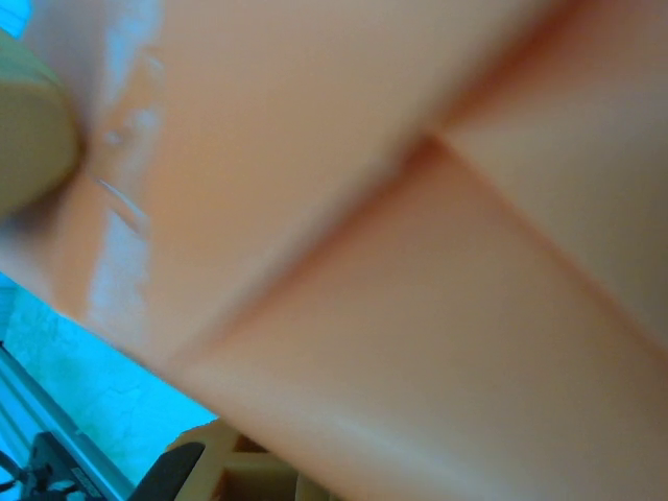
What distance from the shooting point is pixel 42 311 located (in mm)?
439

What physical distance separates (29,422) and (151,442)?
0.730 feet

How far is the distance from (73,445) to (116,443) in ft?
0.239

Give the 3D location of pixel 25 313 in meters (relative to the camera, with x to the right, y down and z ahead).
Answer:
(-0.351, 0.075, 0.468)

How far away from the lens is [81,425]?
0.356 meters

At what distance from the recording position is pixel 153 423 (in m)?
0.294

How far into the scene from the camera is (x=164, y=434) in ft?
0.939

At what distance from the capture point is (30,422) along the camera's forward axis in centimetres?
41.6

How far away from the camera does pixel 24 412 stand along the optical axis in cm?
42.8

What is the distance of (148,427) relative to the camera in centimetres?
29.8

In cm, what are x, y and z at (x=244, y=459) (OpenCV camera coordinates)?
(-1.3, 3.1, 6.1)

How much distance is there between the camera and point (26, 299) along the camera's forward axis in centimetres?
47.2

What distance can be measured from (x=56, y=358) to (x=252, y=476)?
1.422ft

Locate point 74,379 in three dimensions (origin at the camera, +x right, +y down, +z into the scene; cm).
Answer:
(-23.6, 12.1, 37.4)

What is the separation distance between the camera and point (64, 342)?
395 mm
